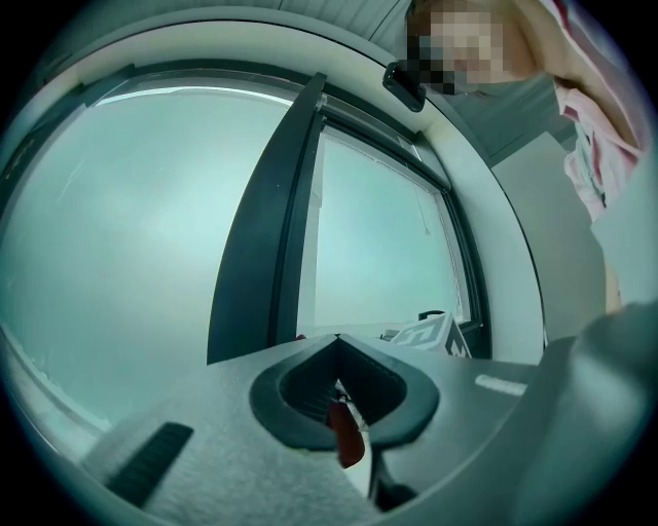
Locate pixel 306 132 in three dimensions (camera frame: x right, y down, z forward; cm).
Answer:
(-6.8, -35.7, 35.1)

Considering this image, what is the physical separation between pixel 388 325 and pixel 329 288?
199mm

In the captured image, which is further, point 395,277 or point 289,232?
point 395,277

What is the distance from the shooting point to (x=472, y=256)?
0.620m

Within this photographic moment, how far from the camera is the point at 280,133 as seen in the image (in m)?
0.295

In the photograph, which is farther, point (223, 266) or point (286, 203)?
point (286, 203)

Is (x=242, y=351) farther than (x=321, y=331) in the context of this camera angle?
No

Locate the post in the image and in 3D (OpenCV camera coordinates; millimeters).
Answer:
(261,226), at (-105, -53, 219)

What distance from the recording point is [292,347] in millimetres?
88

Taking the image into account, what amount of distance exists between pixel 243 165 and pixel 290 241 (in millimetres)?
265

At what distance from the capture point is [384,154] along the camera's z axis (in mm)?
592

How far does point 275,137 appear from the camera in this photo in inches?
11.21

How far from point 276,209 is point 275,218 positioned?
0.018 meters

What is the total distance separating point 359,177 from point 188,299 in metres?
0.621

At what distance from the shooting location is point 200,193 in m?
0.272

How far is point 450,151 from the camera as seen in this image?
77.2 cm

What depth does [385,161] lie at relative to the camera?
640 mm

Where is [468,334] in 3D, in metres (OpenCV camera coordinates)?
(0.528, 0.283, 0.454)
